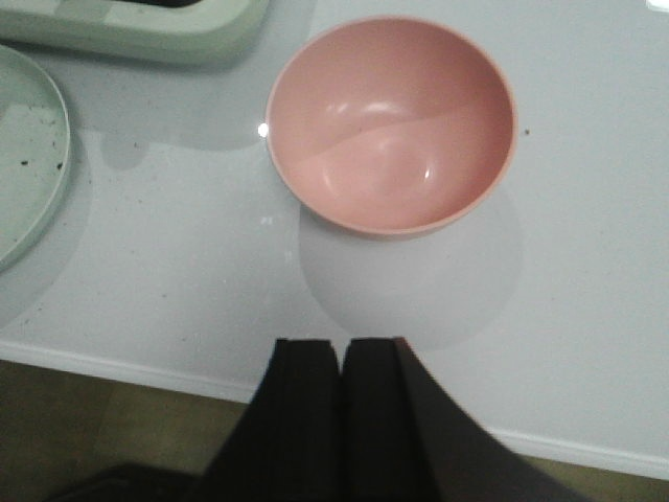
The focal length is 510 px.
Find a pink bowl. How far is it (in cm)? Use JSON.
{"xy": [391, 114], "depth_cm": 33.5}
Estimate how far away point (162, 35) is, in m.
0.307
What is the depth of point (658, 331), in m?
0.292
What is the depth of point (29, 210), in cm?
32.8
